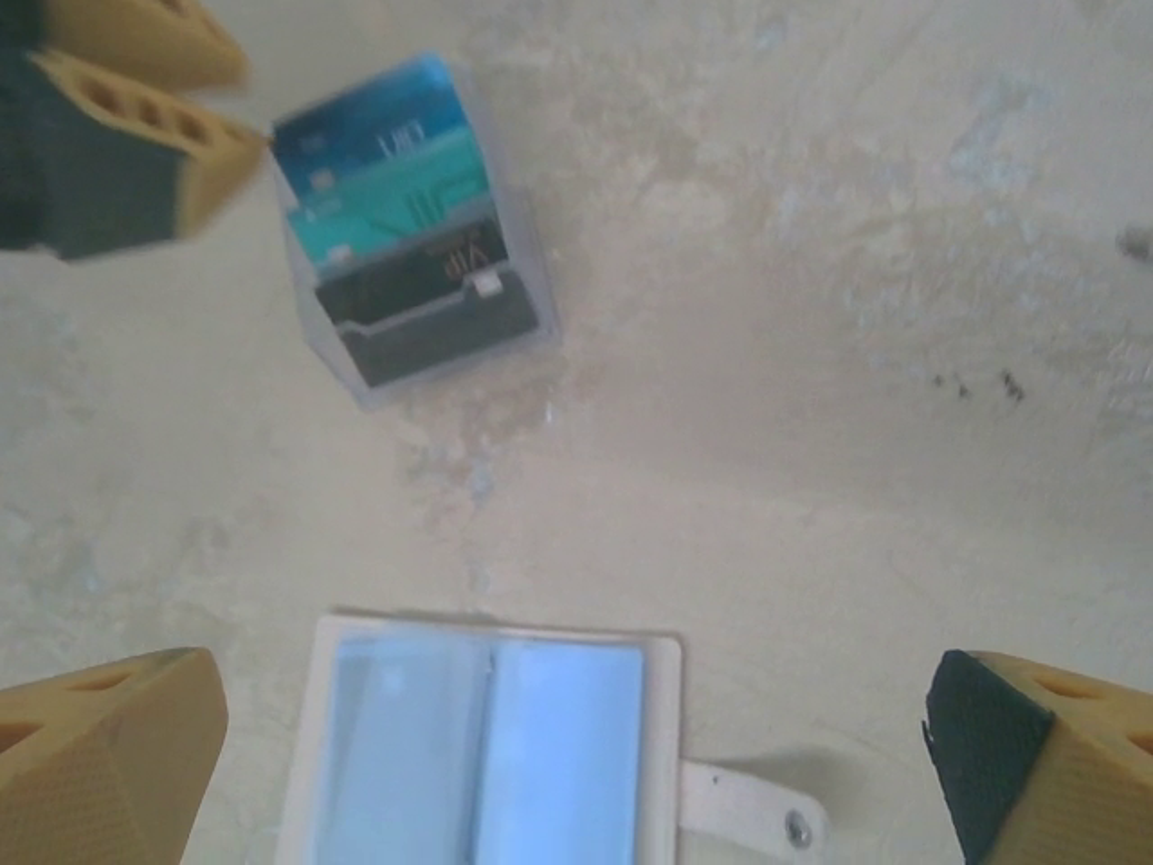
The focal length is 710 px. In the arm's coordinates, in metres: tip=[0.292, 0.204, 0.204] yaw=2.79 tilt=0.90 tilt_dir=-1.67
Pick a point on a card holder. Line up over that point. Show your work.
Card holder: pixel (478, 721)
Where the gripper would land: (735, 709)
Error right in the image ≈ -0.099 m
Error up in the image ≈ -0.004 m
Image right, in the arm's axes = (cos(yaw), sin(yaw)) = (cos(2.79), sin(2.79)) = (-0.939, 0.344)
Image up, in the arm's axes = (-sin(yaw), cos(yaw)) = (-0.344, -0.939)
Move = error right · image right + error up · image up = -0.099 · (-0.939, 0.344) + (-0.004) · (-0.344, -0.939) = (0.094, -0.030) m
New position = tip + move = (0.292, 0.204) + (0.094, -0.030) = (0.386, 0.174) m
Distance to move = √(0.094² + (-0.030)²) = 0.099 m
Lined up to begin with (within 0.02 m)? 0.099 ≥ 0.02, so no
